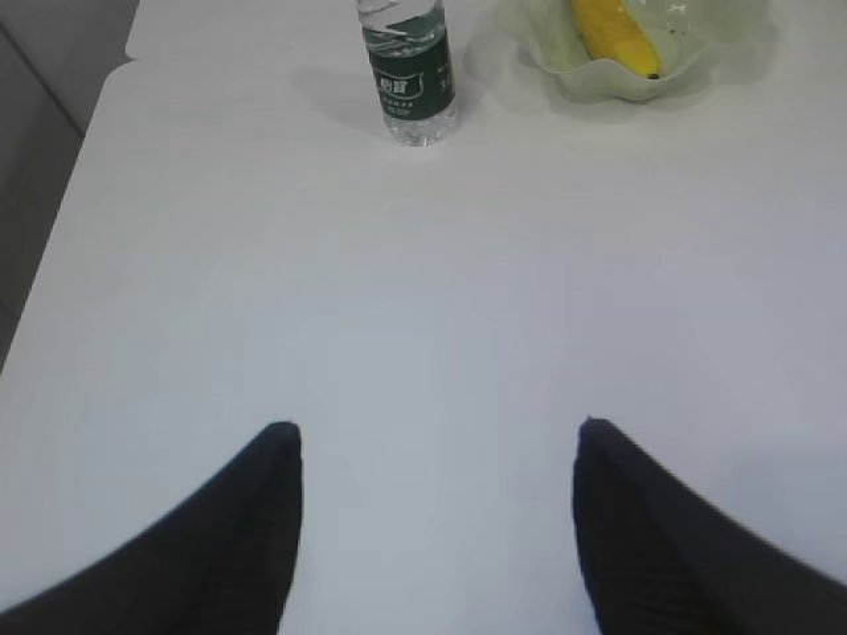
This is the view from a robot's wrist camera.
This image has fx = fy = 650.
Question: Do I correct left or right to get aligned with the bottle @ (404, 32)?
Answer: left

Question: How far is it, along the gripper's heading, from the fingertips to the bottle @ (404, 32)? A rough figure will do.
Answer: roughly 37cm

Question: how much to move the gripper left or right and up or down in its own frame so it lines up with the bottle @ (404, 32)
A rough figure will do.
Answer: left by 2cm, up by 8cm

